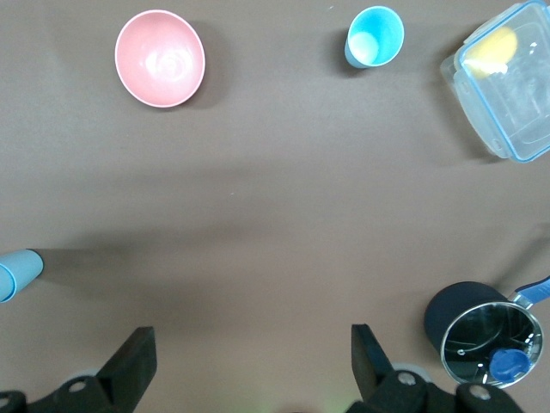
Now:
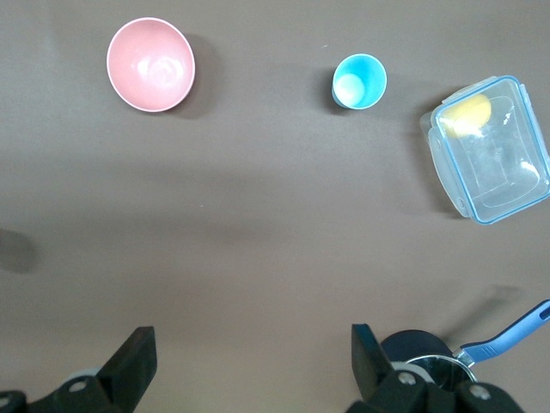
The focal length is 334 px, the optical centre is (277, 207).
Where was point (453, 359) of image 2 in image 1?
[510, 303]
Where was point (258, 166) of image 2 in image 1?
[282, 144]
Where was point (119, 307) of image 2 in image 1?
[168, 306]
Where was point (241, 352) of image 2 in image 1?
[293, 331]
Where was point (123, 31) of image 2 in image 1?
[127, 28]
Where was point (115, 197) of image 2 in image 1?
[146, 199]
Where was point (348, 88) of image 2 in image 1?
[361, 47]
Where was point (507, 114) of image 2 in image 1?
[533, 43]
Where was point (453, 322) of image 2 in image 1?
[502, 268]
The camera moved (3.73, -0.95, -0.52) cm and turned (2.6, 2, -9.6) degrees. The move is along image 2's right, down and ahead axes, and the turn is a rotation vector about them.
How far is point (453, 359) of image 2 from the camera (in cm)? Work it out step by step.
In image 1: (510, 303)
Lens distortion: small
Without the rotation = (510, 303) rotated by (-2.6, -2, 9.6) degrees = (477, 354)
Shift in x = 477 - 453 = 24 px
Pixels from centre = 477 - 277 = 200 px
Depth = (focal length × move right - pixels from centre × move ahead) / shift = (334 × 3.73 - 200 × (-0.52)) / 24 = (1245.82 - (-104)) / 24 = 1349.82 / 24 = 56.2 cm
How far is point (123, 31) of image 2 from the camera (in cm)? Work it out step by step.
In image 1: (127, 28)
Lens distortion: small
Without the rotation = (127, 28) rotated by (-2.6, -2, 9.6) degrees = (147, 22)
Shift in x = 147 - 123 = 24 px
Pixels from centre = 147 - 277 = -130 px
Depth = (focal length × move right - pixels from centre × move ahead) / shift = (334 × 3.73 - (-130) × (-0.52)) / 24 = (1245.82 - 67.6) / 24 = 1178.22 / 24 = 49.1 cm
